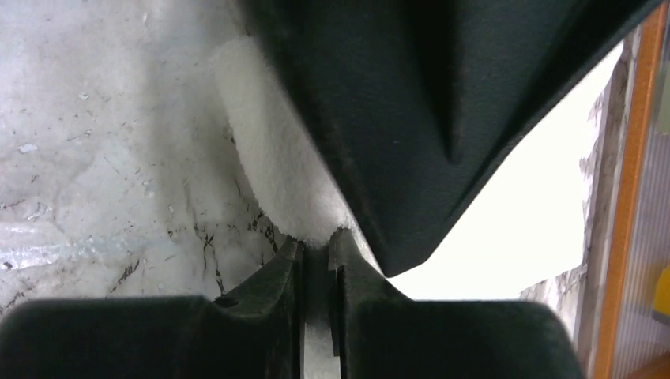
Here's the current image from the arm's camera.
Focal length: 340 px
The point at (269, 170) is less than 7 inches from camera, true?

yes

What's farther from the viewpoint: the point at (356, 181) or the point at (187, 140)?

The point at (187, 140), I'd say.

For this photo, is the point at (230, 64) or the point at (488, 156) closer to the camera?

I'd say the point at (488, 156).

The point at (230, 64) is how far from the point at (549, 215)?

I'd say 8.8 inches.

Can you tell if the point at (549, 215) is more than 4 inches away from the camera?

yes

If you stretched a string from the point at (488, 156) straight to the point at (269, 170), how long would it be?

Straight line: 3.2 inches.

